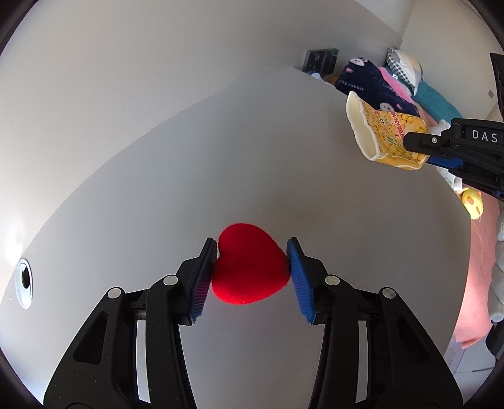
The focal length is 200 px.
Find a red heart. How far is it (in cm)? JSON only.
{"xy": [251, 269], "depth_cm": 10.2}
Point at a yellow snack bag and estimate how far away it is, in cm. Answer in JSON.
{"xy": [378, 131], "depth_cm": 13.8}
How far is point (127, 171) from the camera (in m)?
0.174
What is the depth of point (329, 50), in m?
0.360
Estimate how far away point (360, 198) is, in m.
0.186
